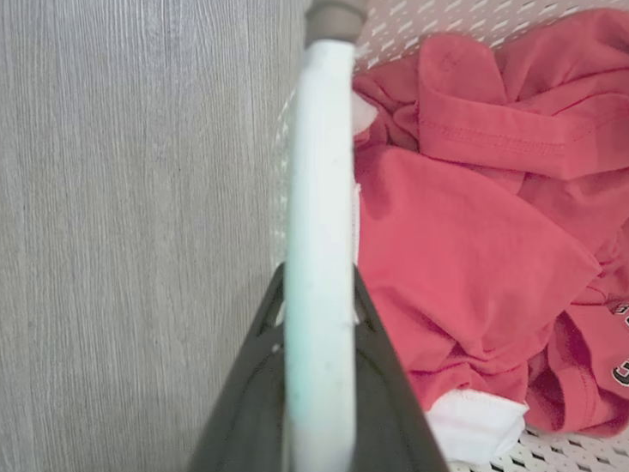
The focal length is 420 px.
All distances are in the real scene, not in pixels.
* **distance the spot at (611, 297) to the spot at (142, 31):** 44.6 centimeters
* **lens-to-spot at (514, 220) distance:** 17.6 centimeters
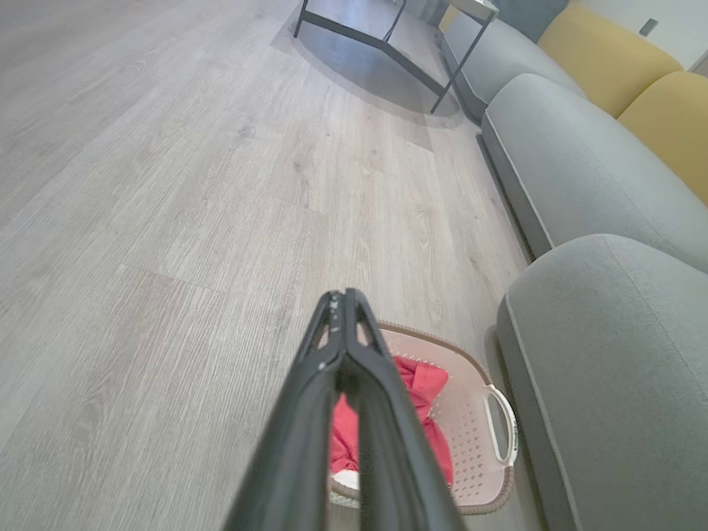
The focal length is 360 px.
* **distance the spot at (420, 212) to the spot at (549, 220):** 39.2 centimeters
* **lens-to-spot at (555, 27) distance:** 242.4 centimeters
